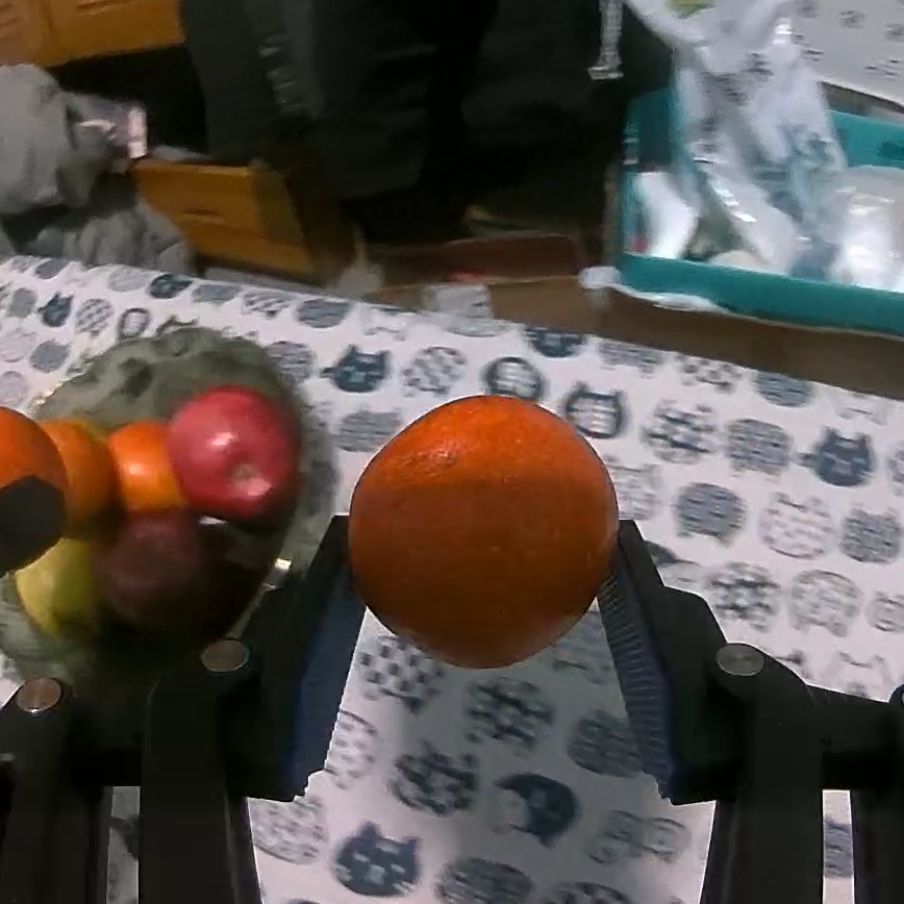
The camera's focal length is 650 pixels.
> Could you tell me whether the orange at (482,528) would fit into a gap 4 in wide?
Yep
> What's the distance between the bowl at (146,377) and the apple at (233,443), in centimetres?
17.7 cm
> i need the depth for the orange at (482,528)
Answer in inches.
3.7 in
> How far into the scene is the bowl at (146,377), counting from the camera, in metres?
0.422 m
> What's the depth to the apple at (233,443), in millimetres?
298 mm
